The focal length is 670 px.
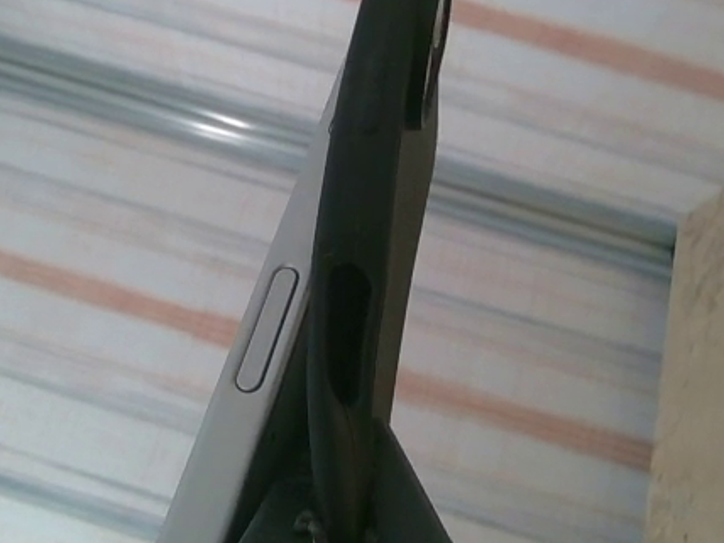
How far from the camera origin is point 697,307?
2.331 ft

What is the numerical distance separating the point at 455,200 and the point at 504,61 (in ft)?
0.803

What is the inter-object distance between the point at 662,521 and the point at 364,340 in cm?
69.9

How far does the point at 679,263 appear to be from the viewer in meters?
0.774

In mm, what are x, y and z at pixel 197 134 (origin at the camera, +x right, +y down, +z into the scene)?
(-214, -178, 849)

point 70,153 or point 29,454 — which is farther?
point 70,153

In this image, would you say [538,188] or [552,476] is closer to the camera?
[552,476]

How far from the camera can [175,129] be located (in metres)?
0.848

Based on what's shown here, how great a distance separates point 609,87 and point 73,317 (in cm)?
63.6

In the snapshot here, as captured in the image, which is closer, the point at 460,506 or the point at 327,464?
the point at 327,464

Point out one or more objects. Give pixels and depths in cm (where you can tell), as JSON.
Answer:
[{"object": "black phone case", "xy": [391, 80]}, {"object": "long button", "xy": [263, 351], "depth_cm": 9.0}]

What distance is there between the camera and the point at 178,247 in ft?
2.668

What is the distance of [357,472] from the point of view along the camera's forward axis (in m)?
0.076

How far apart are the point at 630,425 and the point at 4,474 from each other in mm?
707

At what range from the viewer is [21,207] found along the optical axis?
2.660ft

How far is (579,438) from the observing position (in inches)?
30.96

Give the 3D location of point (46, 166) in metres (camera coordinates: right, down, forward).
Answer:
(-0.403, -0.134, 0.828)

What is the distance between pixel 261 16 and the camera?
653 millimetres
